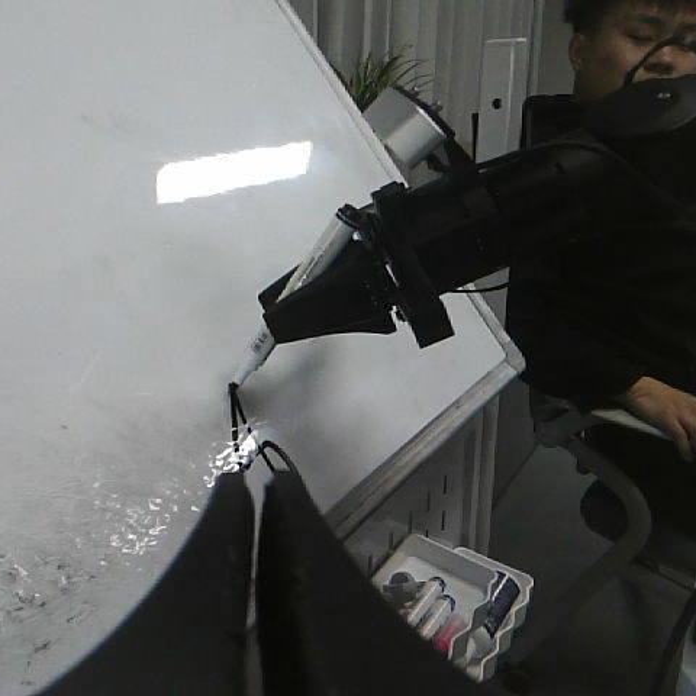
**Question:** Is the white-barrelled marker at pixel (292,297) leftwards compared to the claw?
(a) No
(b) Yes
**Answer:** (a) No

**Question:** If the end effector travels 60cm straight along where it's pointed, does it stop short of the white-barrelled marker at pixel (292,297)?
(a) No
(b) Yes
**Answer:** (a) No

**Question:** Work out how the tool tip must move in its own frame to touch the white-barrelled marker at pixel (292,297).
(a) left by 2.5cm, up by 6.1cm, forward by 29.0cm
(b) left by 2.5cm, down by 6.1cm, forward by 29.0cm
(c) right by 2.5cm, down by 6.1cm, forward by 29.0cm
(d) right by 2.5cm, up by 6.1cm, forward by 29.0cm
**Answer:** (c) right by 2.5cm, down by 6.1cm, forward by 29.0cm

